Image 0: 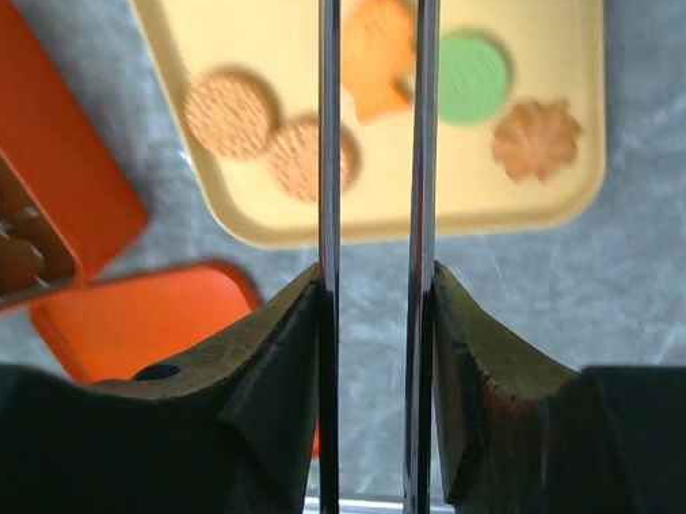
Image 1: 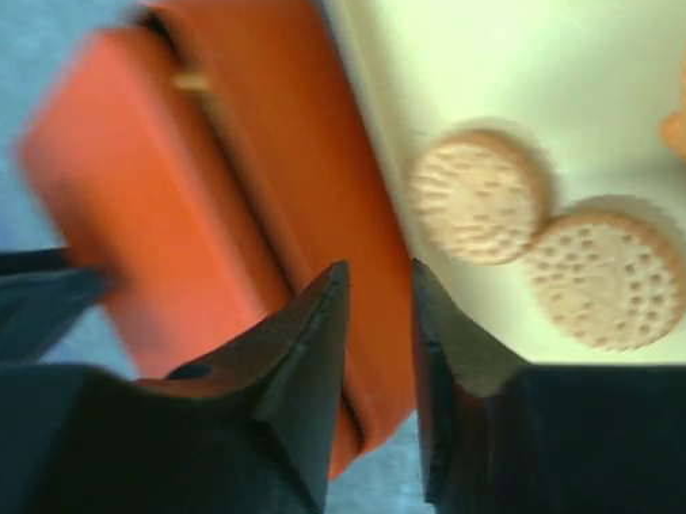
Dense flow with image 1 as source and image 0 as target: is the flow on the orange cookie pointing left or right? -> left
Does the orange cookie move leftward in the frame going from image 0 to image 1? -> no
